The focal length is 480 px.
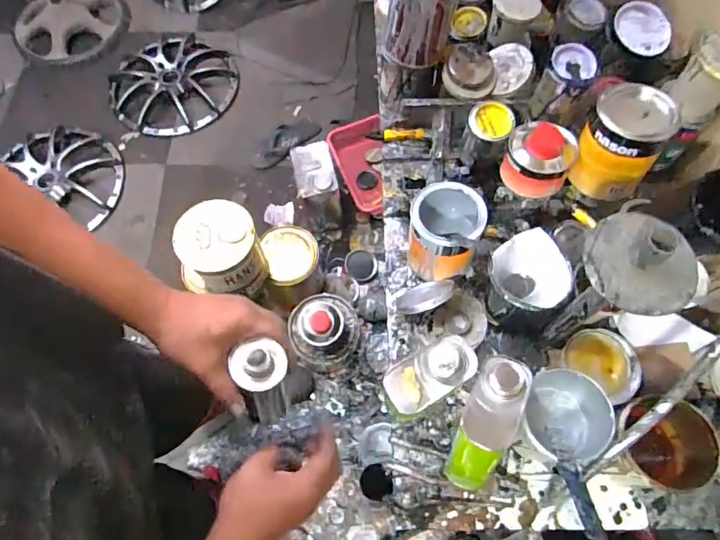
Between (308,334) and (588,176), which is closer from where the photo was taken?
(588,176)

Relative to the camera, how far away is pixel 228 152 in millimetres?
1664

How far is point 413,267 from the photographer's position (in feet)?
2.709

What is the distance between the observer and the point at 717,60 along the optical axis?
67.1 cm

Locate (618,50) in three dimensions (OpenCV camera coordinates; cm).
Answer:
(40.4, -34.4, 75.8)

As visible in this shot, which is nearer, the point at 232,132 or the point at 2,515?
the point at 2,515

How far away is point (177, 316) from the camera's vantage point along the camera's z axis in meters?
0.457

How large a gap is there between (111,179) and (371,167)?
0.873m

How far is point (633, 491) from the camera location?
2.259 ft

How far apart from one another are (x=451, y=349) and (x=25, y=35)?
2272 mm

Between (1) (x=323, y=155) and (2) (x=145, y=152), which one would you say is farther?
(2) (x=145, y=152)

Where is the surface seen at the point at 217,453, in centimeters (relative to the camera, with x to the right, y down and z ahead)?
(-37.2, 47.9, 126.1)

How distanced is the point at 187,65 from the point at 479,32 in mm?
1221

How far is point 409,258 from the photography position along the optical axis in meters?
0.825

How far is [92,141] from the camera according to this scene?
1.654 metres

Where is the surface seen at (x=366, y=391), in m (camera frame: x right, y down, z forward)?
(0.016, 0.332, 1.323)

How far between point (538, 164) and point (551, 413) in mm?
359

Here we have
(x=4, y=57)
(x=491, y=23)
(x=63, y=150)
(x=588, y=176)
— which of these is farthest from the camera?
(x=4, y=57)

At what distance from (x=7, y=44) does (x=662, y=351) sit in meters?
2.404

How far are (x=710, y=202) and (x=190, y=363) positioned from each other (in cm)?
63.5

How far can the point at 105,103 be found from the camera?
71.06 inches

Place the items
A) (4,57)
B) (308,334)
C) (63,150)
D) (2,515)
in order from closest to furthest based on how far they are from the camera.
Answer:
1. (2,515)
2. (308,334)
3. (63,150)
4. (4,57)

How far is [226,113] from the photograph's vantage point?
1739mm
